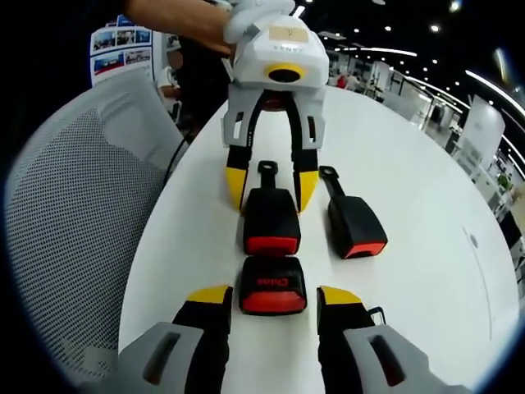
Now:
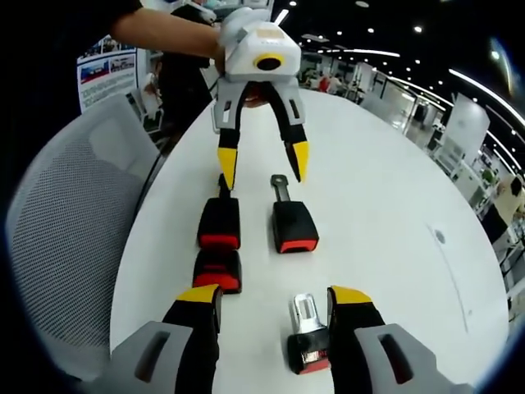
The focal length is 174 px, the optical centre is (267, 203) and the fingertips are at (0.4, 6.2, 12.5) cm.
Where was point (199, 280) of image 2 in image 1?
[255, 297]
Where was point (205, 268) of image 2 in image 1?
[259, 283]
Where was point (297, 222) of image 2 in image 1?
[361, 221]
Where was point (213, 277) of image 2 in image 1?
[273, 294]
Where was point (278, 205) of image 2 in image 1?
[336, 200]
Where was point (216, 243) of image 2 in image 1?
[268, 248]
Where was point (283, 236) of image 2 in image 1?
[351, 239]
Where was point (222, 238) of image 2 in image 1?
[276, 242]
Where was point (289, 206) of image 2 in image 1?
[348, 202]
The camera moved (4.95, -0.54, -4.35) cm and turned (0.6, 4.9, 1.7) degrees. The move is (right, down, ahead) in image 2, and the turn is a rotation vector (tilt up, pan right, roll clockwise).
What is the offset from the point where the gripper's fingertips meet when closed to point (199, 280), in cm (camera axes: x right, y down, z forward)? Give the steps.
Match in image 1: (255, 297)
Lens distortion: too large to triangulate
Depth by eye: about 15.4 cm
Right of the camera: about -6.8 cm
Down from the camera: about 7.8 cm
Offset = (right, down, depth) - fingertips = (-6.8, 7.8, 15.4) - (0.4, 6.2, 12.5) = (-7.2, 1.6, 2.9) cm
Would the fingertips close on that exact spot? no
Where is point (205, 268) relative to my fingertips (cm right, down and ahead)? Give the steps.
Match in image 1: (259, 283)
Lens distortion: too large to triangulate
Depth by eye: about 15.9 cm
Right of the camera: about -6.3 cm
Down from the camera: about 6.6 cm
Offset = (right, down, depth) - fingertips = (-6.3, 6.6, 15.9) - (0.4, 6.2, 12.5) = (-6.7, 0.4, 3.4) cm
Would the fingertips close on that exact spot? no
